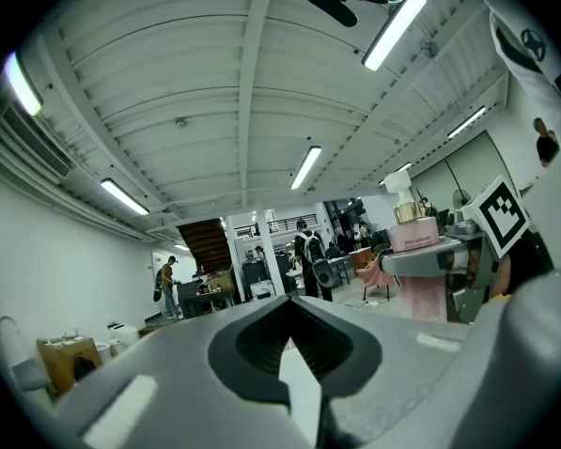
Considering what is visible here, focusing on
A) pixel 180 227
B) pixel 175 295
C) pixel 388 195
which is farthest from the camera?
pixel 388 195

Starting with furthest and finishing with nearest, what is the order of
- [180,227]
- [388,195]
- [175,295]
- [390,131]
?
[388,195] → [180,227] → [175,295] → [390,131]

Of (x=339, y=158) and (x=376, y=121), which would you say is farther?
(x=339, y=158)

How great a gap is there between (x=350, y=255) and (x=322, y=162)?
2879 millimetres

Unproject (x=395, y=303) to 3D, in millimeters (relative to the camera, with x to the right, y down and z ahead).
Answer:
(1697, 1192, 1578)

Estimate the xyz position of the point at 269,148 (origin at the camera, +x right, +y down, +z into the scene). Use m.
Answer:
(-0.182, -1.179, 2.051)

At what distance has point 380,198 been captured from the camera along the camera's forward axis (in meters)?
4.68

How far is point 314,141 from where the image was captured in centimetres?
206.9

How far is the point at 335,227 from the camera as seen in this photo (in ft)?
16.94

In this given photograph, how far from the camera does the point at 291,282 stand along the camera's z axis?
11.174ft

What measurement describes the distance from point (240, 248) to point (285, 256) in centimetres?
149.1

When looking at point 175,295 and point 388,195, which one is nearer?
point 175,295

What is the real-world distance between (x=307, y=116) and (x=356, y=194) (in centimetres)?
357.4

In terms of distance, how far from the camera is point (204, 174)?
2.19 m

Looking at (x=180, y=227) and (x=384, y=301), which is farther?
(x=180, y=227)

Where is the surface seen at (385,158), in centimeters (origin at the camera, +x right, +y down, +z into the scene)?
(261.8, -167.4, 284.1)

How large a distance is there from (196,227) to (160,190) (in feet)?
5.71

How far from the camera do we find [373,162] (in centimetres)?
295.4

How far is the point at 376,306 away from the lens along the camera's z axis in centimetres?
175.4

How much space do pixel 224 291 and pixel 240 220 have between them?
3.02 m

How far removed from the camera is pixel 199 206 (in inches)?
123.32

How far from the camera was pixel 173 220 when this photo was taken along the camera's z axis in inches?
122.36

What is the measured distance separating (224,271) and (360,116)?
173.26 inches
